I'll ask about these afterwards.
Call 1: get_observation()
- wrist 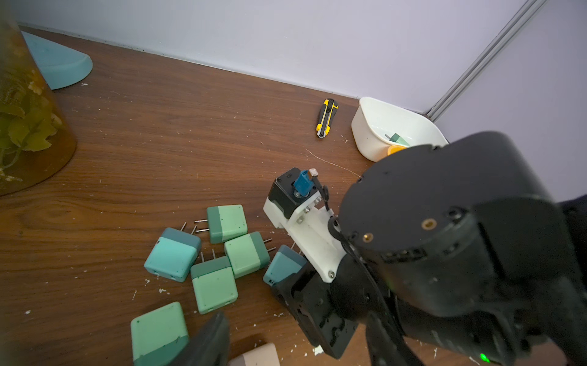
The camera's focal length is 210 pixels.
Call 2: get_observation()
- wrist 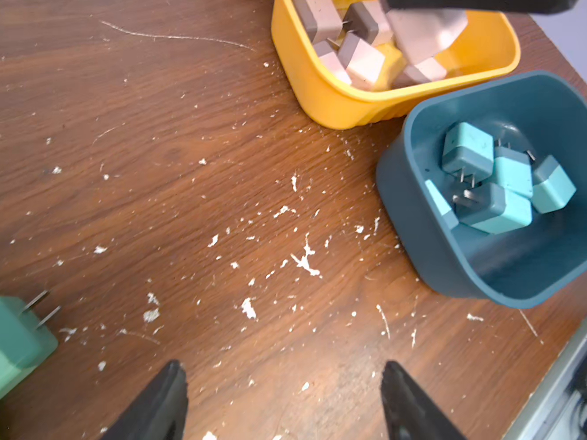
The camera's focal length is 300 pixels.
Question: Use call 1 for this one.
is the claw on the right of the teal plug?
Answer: yes

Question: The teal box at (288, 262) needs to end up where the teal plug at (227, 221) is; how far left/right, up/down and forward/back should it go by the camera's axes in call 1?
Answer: left by 0.077 meters; up by 0.047 meters; forward by 0.004 meters

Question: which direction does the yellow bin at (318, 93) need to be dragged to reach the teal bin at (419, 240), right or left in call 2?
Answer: right

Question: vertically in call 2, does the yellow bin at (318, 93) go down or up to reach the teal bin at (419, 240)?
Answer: down

